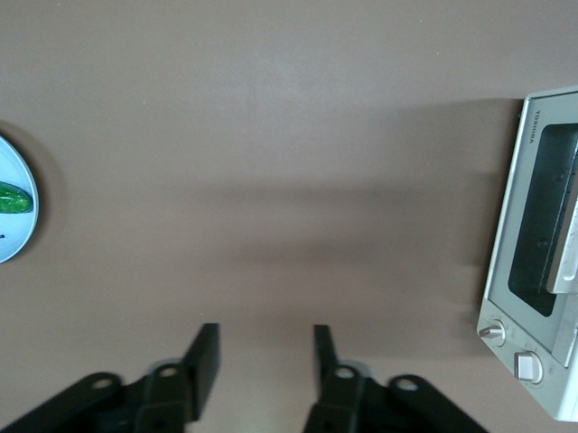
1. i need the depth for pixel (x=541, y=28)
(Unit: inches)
18.5
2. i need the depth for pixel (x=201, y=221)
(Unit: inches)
21.1
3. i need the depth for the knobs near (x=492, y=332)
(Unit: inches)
18.7
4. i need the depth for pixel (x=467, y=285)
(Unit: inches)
21.9
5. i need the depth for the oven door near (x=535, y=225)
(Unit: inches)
17.5
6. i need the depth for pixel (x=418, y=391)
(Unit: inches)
3.8
